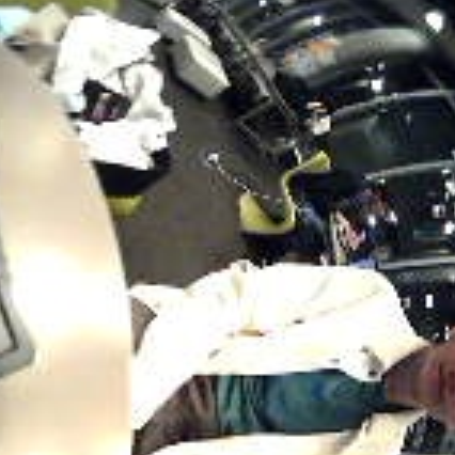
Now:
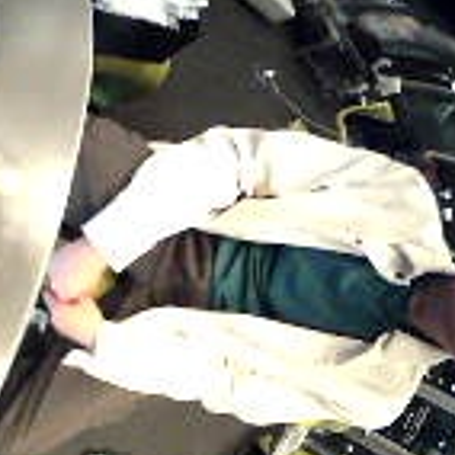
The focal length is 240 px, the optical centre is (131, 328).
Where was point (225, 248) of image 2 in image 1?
[223, 383]
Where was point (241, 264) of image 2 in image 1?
[238, 392]
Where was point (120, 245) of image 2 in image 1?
[139, 405]
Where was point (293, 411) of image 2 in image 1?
out of view
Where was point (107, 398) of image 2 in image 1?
out of view
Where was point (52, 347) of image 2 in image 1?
out of view
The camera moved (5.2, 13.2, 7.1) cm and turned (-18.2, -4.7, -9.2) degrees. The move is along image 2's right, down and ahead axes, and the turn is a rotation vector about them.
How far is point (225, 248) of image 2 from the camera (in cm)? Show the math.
Same point in image 1: (223, 383)
Lens distortion: too large to triangulate
Estimated depth: about 38.6 cm
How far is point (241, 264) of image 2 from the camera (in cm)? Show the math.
Same point in image 1: (238, 392)
Lens distortion: too large to triangulate
Estimated depth: about 38.5 cm
